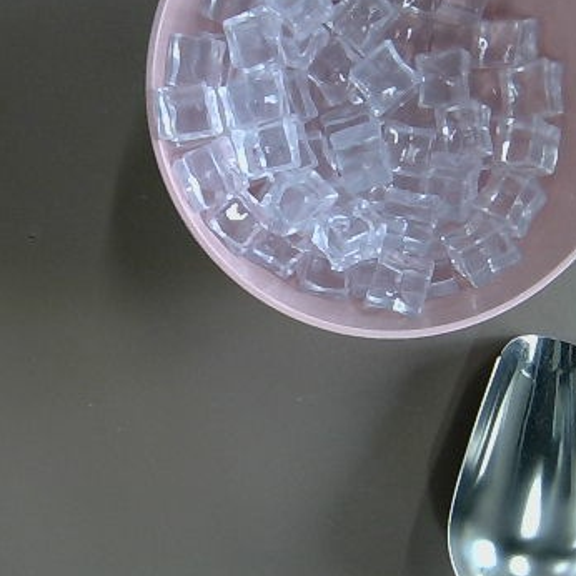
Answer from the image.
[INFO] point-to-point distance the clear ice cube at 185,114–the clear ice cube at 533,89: 16.4 cm
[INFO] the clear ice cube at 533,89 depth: 35.1 cm
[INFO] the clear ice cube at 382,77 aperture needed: 2.3 cm
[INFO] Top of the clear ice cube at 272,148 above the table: 7.9 cm
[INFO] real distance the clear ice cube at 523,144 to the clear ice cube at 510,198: 2.7 cm
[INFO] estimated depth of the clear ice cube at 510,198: 34.7 cm
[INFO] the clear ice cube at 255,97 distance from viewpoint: 32.2 cm
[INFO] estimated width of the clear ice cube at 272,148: 2.7 cm
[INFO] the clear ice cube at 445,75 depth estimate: 35.5 cm
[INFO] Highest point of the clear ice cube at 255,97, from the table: 8.2 cm
